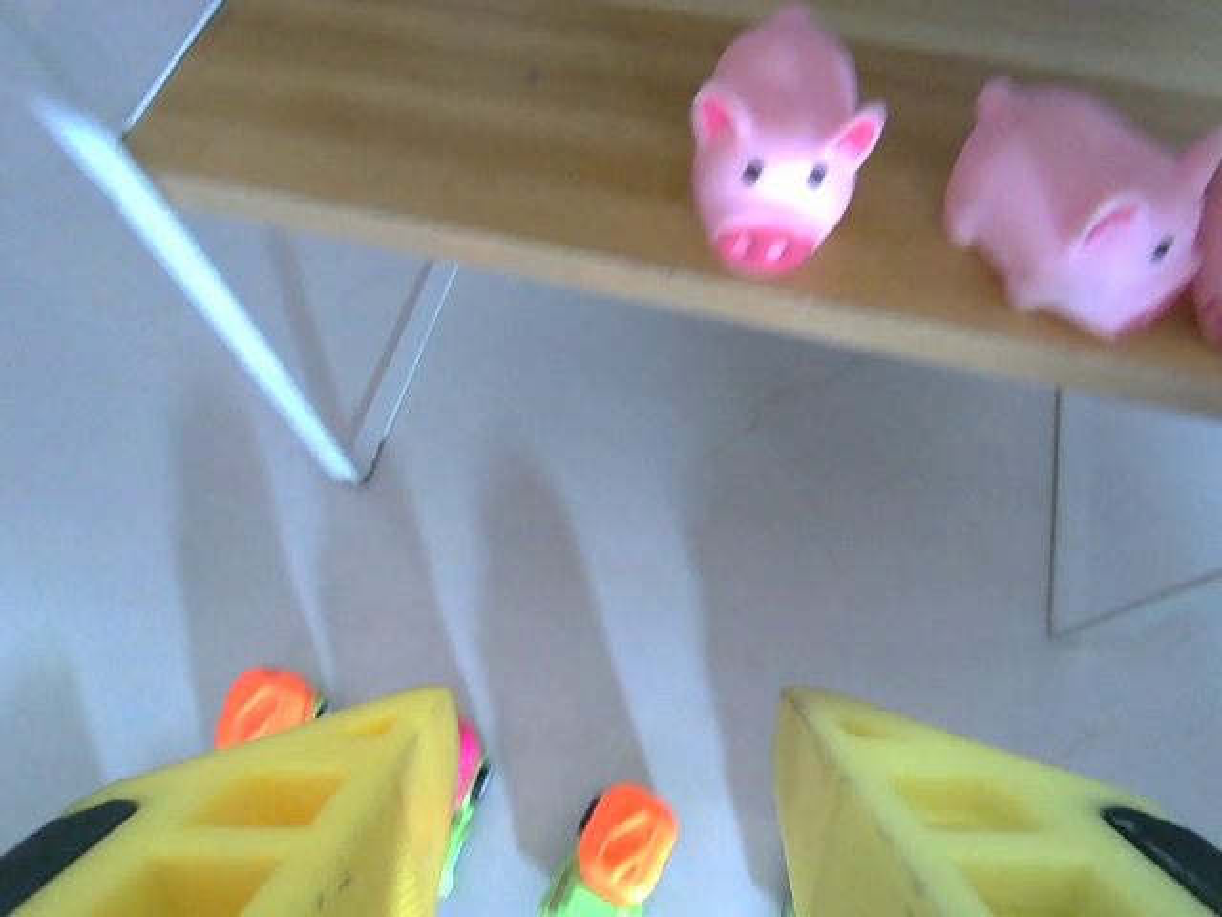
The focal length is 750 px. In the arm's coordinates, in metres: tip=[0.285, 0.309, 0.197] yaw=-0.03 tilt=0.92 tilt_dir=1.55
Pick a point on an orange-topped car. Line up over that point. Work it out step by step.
Orange-topped car: pixel (608, 877)
Going straight down, the gripper lands at: (620, 782)
Offset right in the image ~ -0.003 m
Offset up in the image ~ -0.025 m
Image right, in the arm's axes = (cos(yaw), sin(yaw)) = (cos(-0.03), sin(-0.03)) = (1.000, -0.030)
Image up, in the arm's axes = (-sin(yaw), cos(yaw)) = (0.030, 1.000)
Move = offset right * image right + offset up * image up = -0.003 * (1.000, -0.030) + (-0.025) * (0.030, 1.000) = (-0.004, -0.025) m
Target = tip + move = (0.285, 0.309) + (-0.004, -0.025) = (0.281, 0.284) m
Distance to move = sqrt((-0.004)**2 + (-0.025)**2) = 0.025 m
Lined up before moving (within 0.02 m)? 0.025 >= 0.02, so no
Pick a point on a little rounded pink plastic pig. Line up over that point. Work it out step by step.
Little rounded pink plastic pig: pixel (783, 132)
Going straight down, the gripper lands at: (620, 782)
Offset right in the image ~ 0.029 m
Offset up in the image ~ 0.099 m
Image right, in the arm's axes = (cos(yaw), sin(yaw)) = (cos(-0.03), sin(-0.03)) = (1.000, -0.030)
Image up, in the arm's axes = (-sin(yaw), cos(yaw)) = (0.030, 1.000)
Move = offset right * image right + offset up * image up = 0.029 * (1.000, -0.030) + 0.099 * (0.030, 1.000) = (0.032, 0.098) m
Target = tip + move = (0.285, 0.309) + (0.032, 0.098) = (0.317, 0.407) m
Distance to move = sqrt(0.032**2 + 0.098**2) = 0.103 m
Lined up before moving (within 0.02 m)? 0.103 >= 0.02, so no
